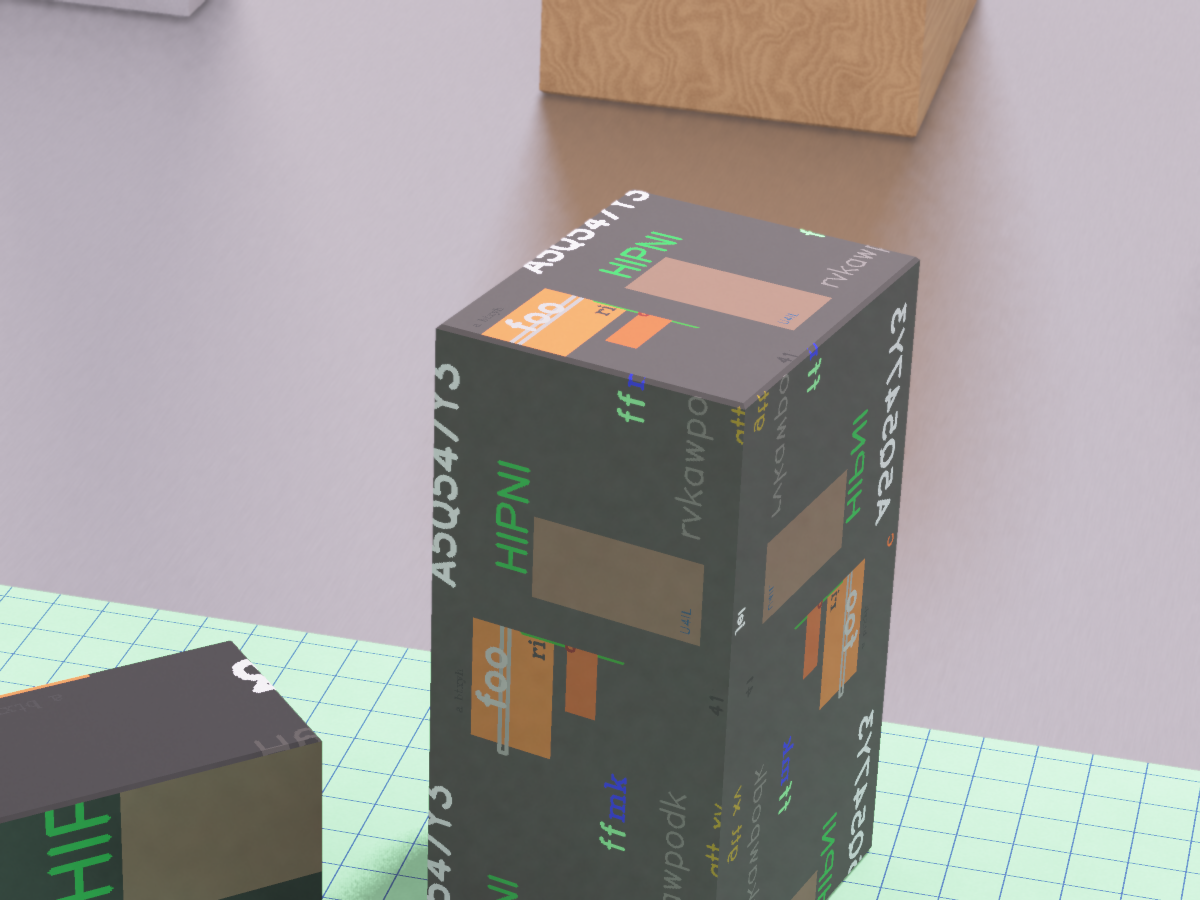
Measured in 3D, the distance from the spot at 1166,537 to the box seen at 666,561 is 214 centimeters.
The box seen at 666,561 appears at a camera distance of 65 centimeters.
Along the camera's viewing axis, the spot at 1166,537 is 275 centimeters out.
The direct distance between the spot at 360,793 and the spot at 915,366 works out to 227 centimeters.
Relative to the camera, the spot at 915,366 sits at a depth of 301 centimeters.
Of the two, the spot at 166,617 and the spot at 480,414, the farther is the spot at 166,617.
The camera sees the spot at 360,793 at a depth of 77 centimeters.
